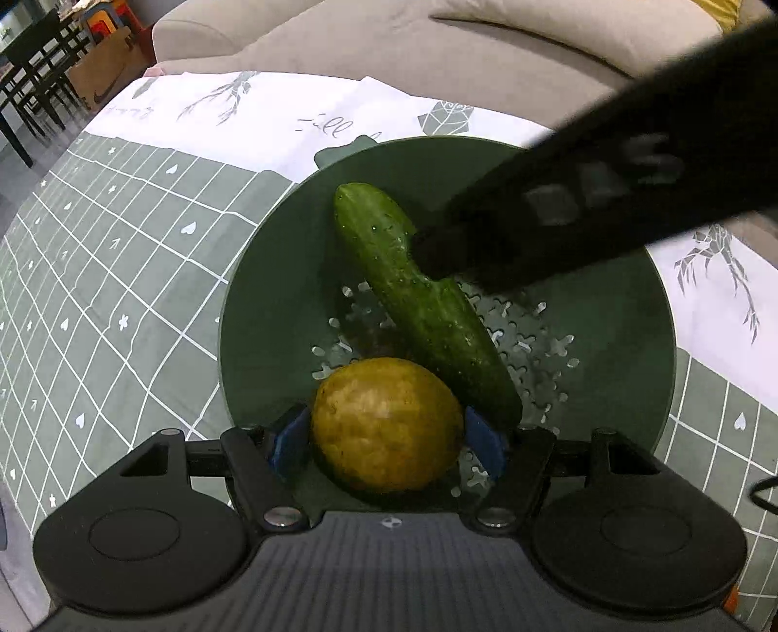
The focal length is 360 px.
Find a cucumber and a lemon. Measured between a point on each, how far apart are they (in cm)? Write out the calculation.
Cucumber: pixel (441, 327), depth ≈ 16.6 cm
Lemon: pixel (387, 422), depth ≈ 13.1 cm
Gap in the image plane ≈ 4.2 cm
Depth gap = 16.6 - 13.1 = 3.5 cm
Total distance = √(gap in the image plane² + depth gap²) = √(4.2² + 3.5²) = 5.5 cm
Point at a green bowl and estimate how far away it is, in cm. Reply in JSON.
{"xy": [587, 341], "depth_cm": 17.8}
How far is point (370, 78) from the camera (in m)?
0.314
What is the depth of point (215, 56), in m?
0.446
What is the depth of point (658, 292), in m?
0.129
